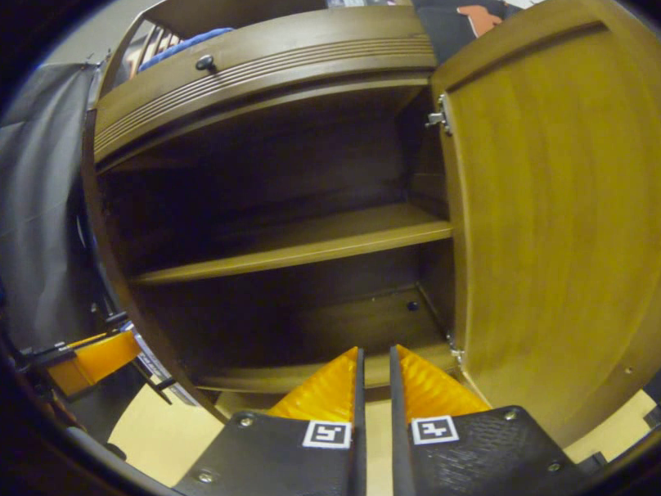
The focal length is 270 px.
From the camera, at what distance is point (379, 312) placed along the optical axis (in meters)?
0.627

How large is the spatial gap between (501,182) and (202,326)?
67.0 centimetres

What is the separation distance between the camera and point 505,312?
0.696 ft

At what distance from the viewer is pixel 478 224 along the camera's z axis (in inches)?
9.44

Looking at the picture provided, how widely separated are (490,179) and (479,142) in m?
0.042

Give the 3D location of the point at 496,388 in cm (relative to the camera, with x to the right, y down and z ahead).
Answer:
(19.8, 20.4, 23.4)

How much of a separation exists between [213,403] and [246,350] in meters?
0.188

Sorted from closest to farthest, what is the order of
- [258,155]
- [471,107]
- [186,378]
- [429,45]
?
[471,107] < [429,45] < [186,378] < [258,155]

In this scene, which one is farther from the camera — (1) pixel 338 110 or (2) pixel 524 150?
(1) pixel 338 110

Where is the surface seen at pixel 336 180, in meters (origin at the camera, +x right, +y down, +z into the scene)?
(0.012, -0.181, 0.605)

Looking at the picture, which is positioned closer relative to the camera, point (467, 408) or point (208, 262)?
point (467, 408)

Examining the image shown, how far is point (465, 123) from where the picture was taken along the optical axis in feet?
0.677

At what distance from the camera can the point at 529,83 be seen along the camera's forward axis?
10.2 cm

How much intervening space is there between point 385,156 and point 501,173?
1.424 feet

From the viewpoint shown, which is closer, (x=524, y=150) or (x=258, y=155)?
(x=524, y=150)

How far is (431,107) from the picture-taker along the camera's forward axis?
0.882 ft

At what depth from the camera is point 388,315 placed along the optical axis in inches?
23.69

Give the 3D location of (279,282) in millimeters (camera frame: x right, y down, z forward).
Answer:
(-144, 110, 719)

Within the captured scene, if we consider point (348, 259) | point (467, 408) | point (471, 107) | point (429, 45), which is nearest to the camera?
point (467, 408)

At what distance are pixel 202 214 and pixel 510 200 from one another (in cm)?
68.2

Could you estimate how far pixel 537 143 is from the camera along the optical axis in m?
0.123

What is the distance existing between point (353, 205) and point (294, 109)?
1.122 feet

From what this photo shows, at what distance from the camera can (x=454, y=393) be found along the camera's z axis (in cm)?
8.2
